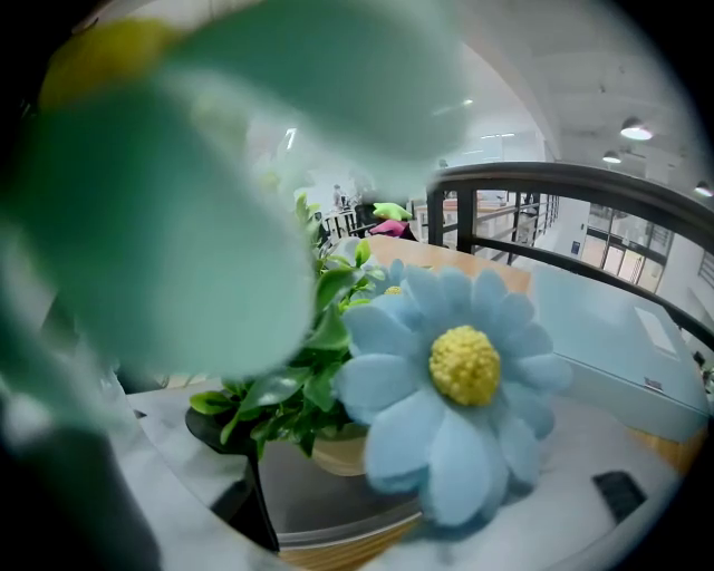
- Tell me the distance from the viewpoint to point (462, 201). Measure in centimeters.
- 46.6 cm
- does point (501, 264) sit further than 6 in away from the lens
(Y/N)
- Y
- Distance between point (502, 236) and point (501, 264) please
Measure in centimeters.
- 107.0 cm
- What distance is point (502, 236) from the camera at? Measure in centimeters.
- 102.5 cm
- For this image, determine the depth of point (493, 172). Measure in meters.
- 0.329 m
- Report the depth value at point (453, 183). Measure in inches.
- 18.0 in
